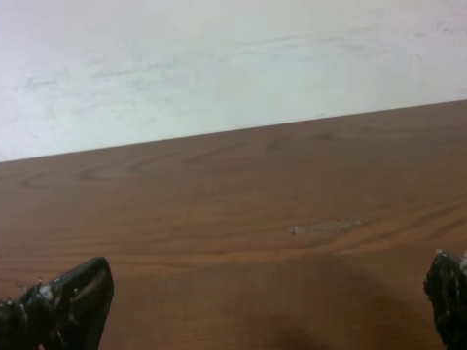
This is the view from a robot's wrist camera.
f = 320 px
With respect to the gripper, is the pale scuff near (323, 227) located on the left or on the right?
Should be right.

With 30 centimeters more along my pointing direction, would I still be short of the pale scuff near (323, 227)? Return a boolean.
False

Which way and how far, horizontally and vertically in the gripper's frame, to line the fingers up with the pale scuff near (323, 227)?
Shift 6.6 centimeters to the right and 13.1 centimeters down.

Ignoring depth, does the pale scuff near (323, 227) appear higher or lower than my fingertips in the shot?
The pale scuff near (323, 227) is higher in the shot.

